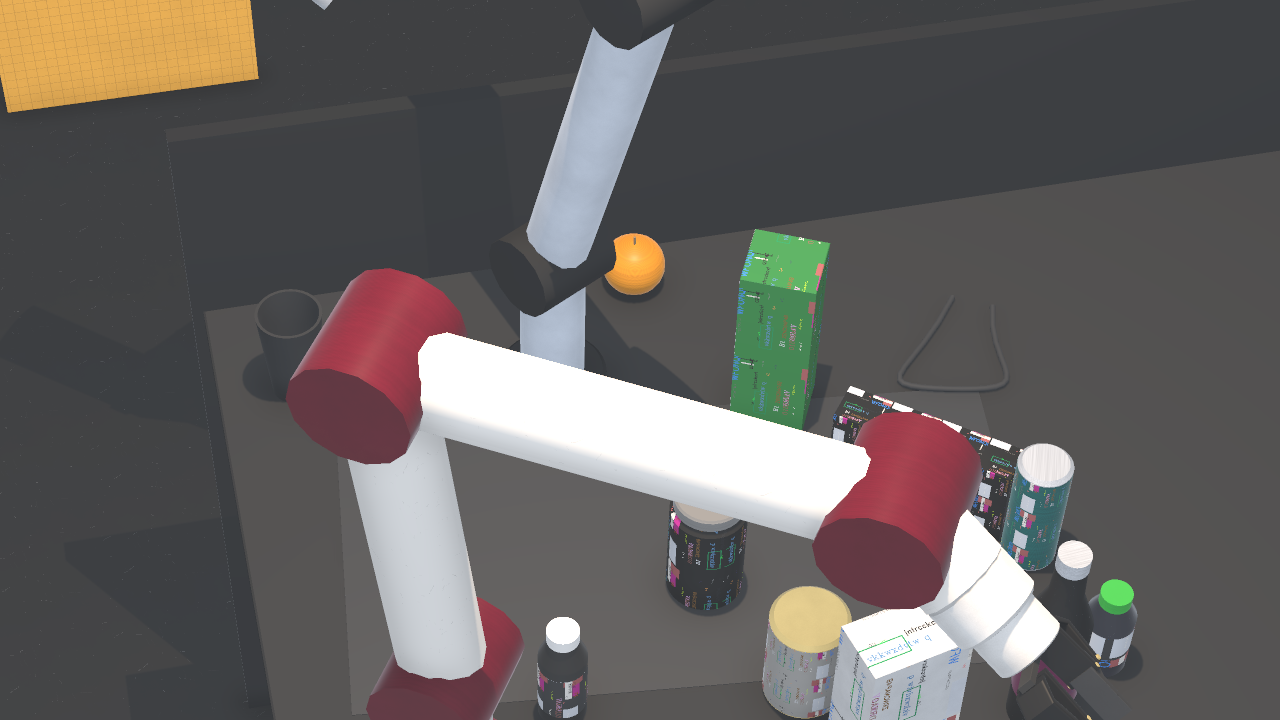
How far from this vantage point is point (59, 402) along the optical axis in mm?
3809

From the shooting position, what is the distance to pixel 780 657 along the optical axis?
94.02 inches

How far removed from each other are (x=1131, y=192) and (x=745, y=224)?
42.9cm

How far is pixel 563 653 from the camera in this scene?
7.745 feet

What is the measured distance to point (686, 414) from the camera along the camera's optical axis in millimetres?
1958

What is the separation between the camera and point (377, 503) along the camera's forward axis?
205.0cm

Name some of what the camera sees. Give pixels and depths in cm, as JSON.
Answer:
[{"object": "cup", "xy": [287, 333], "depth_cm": 267.7}, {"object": "can", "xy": [803, 650], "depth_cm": 236.4}]

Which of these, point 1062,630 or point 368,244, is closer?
point 1062,630

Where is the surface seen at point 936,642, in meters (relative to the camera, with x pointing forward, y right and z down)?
(2.299, 0.255, 0.243)

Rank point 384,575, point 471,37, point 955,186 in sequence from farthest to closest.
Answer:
point 471,37 → point 955,186 → point 384,575

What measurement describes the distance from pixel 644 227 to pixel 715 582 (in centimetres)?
60.7

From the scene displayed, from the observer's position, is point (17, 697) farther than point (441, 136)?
Yes

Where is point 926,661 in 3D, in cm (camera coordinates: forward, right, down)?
(229.0, 24.5, 25.8)

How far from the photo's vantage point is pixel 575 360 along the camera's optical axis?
8.648 feet

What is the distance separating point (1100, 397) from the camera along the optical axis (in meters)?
2.718

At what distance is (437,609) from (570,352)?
0.533m

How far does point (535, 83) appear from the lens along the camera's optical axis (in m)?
2.795

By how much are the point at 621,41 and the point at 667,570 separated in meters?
0.568
